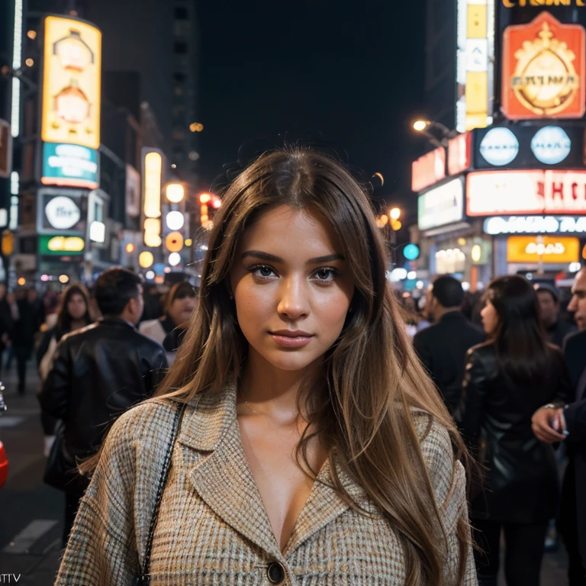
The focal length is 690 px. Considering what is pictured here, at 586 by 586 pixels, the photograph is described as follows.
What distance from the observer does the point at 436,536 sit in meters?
1.99

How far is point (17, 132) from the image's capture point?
42.2 m

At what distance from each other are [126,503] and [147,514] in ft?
0.28

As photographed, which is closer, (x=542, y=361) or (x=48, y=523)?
(x=542, y=361)

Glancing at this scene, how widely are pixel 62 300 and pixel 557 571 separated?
228 inches

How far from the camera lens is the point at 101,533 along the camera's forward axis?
1.95 m

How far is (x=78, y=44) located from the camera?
32.4m

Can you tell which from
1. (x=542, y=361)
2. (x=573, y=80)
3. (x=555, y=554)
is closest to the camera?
(x=542, y=361)

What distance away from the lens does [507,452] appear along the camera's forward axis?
15.2ft

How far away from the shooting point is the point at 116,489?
6.42 feet

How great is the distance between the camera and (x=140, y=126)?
71.9 metres

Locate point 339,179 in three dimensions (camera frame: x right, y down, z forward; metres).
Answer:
(0.14, -0.34, 2.05)

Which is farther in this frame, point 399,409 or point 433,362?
point 433,362

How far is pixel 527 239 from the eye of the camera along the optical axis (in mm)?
28594

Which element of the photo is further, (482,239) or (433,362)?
(482,239)

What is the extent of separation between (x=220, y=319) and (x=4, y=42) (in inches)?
1810

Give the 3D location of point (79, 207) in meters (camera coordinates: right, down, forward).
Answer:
(-12.26, -4.94, 39.50)

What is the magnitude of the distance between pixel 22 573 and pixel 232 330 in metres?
3.97

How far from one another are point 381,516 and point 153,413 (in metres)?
0.73

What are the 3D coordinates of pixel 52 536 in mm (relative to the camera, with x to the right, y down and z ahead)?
(-2111, 2131, 6023)

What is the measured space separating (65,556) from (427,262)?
46975mm

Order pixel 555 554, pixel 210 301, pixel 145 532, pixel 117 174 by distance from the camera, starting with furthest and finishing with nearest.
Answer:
1. pixel 117 174
2. pixel 555 554
3. pixel 210 301
4. pixel 145 532

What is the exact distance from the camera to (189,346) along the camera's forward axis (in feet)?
7.51
